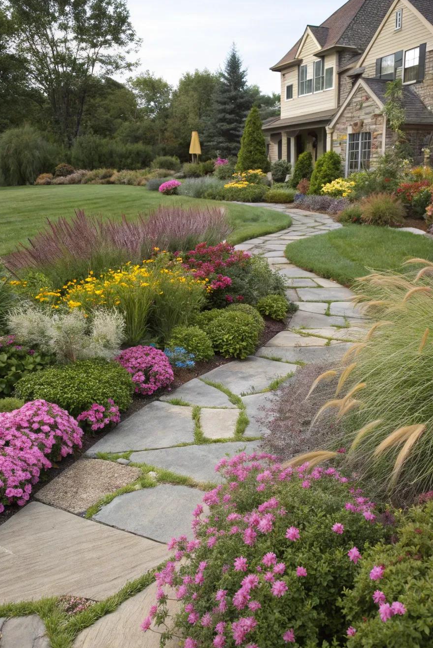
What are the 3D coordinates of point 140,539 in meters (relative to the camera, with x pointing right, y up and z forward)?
(-0.34, -0.97, 2.29)

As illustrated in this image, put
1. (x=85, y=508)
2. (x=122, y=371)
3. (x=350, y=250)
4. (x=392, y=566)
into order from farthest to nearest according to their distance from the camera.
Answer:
(x=350, y=250) → (x=122, y=371) → (x=85, y=508) → (x=392, y=566)

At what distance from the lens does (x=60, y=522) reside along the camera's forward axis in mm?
2442

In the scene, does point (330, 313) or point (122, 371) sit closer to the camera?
point (122, 371)

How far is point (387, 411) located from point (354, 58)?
21010mm

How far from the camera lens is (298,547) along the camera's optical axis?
1586mm

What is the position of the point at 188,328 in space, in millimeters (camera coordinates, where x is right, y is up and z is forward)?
(-265, -37, 4721)

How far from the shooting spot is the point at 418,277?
2.85m

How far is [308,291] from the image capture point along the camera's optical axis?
6.78 m

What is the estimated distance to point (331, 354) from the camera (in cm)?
422

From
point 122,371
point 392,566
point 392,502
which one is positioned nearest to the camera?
point 392,566

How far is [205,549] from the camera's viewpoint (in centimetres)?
174

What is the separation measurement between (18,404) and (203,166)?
2257 centimetres

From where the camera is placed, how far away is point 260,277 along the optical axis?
613 centimetres

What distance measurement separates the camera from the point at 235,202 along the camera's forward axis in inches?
643

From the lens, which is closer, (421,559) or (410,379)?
(421,559)

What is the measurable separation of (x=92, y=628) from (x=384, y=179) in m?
13.1

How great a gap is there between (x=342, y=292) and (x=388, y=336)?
3.83 metres

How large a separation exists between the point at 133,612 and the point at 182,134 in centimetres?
3662

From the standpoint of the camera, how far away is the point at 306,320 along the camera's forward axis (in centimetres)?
563

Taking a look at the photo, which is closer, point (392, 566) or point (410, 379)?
point (392, 566)

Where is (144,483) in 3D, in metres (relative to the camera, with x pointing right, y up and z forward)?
(-0.38, -0.84, 2.68)

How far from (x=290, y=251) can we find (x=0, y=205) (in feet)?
31.2
